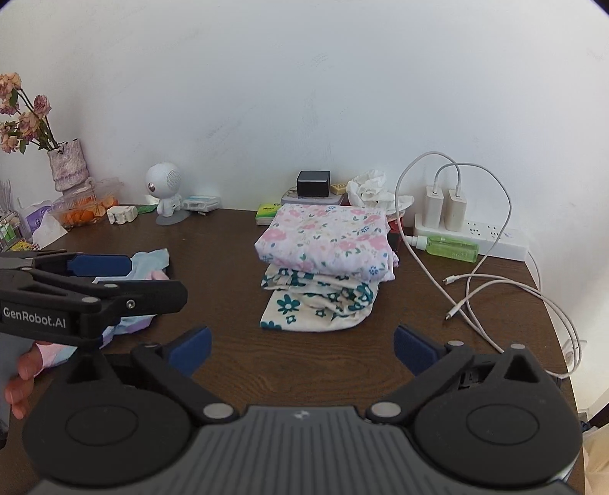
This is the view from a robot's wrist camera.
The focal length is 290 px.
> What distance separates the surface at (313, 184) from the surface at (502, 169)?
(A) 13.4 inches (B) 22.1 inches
(A) 13.4 inches
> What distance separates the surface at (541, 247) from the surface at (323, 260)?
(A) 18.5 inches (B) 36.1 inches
(A) 18.5 inches
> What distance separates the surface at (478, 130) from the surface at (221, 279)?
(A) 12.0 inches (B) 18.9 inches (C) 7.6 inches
(B) 18.9 inches
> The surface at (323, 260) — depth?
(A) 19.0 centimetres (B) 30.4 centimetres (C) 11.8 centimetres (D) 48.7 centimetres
(B) 30.4 centimetres
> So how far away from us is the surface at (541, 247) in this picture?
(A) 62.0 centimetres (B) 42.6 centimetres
(B) 42.6 centimetres
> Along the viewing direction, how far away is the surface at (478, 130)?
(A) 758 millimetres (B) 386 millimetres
(B) 386 millimetres
